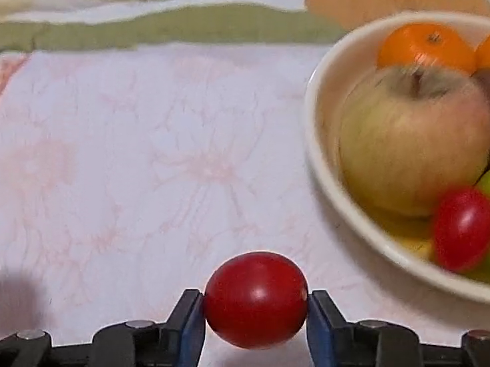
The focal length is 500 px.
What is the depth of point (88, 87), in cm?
31.6
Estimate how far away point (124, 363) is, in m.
0.084
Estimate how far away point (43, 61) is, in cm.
34.2
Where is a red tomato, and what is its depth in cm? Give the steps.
Location: (257, 296)
Endpoints: (255, 252), (255, 348)
Apparent size = 348 − 252 = 96 px
Real size ≈ 2.8 cm
Distance from the camera = focal length × real size / apparent size = 500 × 2.8 / 96 = 14.6 cm
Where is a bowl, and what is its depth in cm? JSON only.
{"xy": [346, 64], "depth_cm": 27.5}
